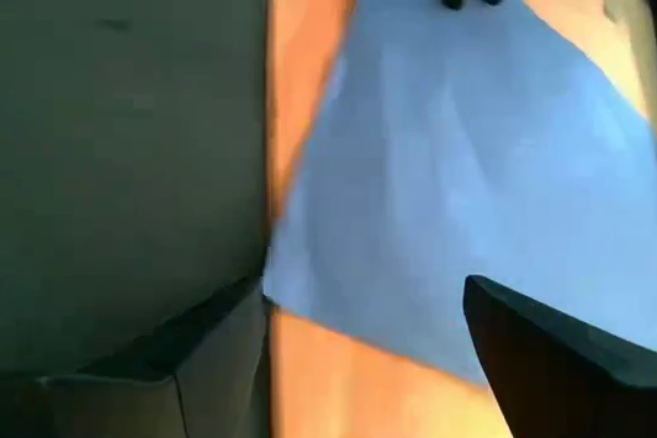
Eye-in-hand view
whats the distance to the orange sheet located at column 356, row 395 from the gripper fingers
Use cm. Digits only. 3.2
